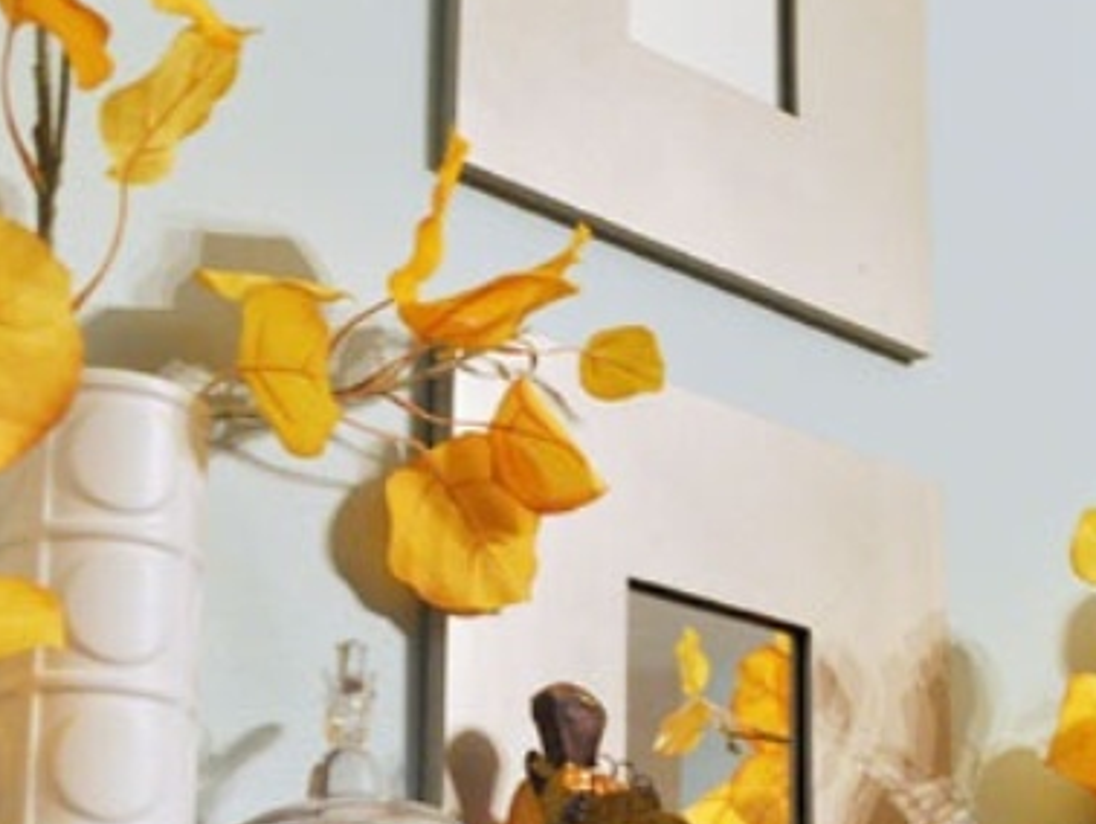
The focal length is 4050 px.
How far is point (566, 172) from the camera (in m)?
1.789
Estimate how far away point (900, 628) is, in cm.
190.3
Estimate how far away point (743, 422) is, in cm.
184.9
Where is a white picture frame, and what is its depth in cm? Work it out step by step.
Location: (735, 558)
Opposite edges: (456, 407), (943, 715)
Size in pixels = √((943 - 456)² + (715 - 407)²) = 576 px
Real size ≈ 26.2 cm
Depth = focal length · real size / size in pixels = 4050 · 26.2 / 576 = 184.2 cm
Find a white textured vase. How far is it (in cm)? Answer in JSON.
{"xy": [91, 808], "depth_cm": 144.5}
